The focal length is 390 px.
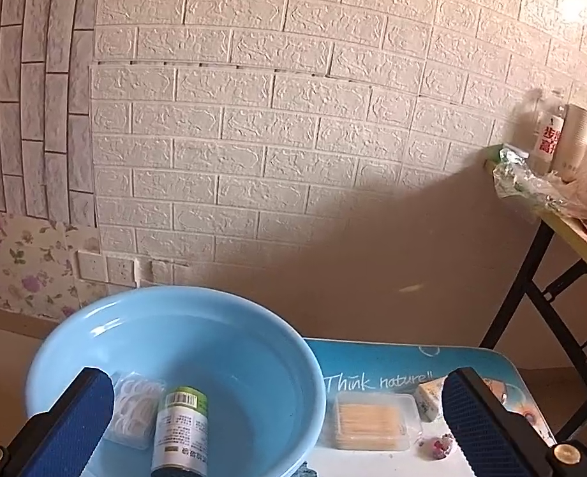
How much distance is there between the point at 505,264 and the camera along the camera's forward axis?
3.136 ft

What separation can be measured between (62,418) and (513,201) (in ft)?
2.40

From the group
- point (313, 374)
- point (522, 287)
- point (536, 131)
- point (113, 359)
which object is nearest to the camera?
point (313, 374)

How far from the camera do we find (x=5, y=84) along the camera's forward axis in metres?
0.69

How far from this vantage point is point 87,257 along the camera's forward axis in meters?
0.93

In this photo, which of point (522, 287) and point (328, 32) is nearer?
point (328, 32)

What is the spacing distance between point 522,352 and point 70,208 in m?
1.43

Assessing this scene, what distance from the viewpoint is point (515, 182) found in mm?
633

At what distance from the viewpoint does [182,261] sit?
935mm

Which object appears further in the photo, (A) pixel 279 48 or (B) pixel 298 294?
(B) pixel 298 294

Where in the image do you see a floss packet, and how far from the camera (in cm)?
(133, 408), 33.7 cm

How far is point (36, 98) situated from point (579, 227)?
112.5 centimetres

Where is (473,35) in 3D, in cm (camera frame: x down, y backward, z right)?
(-43.0, -68.4, 38.2)

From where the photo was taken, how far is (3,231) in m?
0.88

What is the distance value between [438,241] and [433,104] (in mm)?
336

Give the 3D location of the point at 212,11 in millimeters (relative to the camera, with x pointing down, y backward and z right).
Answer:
(-446, -665, -152)

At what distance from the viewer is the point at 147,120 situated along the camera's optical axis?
0.77 meters

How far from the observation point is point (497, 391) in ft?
1.39
